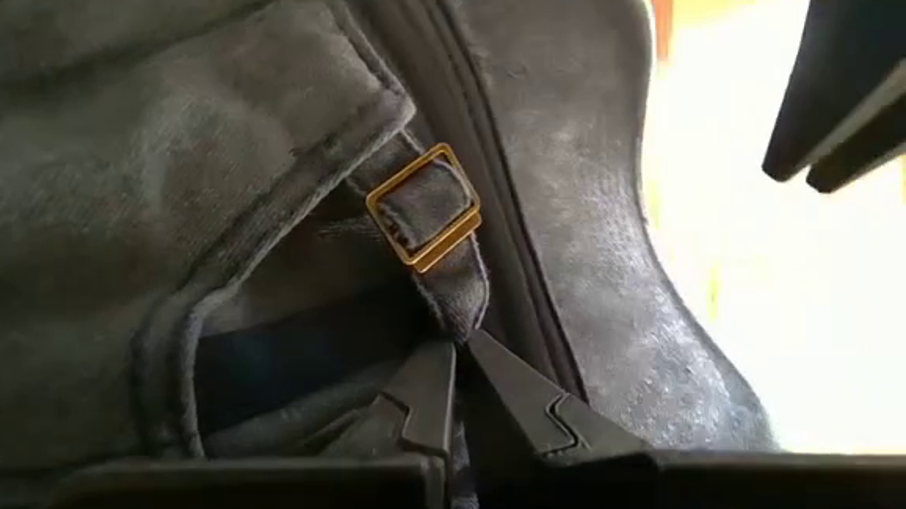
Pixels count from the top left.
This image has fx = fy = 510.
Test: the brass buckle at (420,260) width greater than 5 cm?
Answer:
No.
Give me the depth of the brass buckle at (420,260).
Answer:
100 mm.
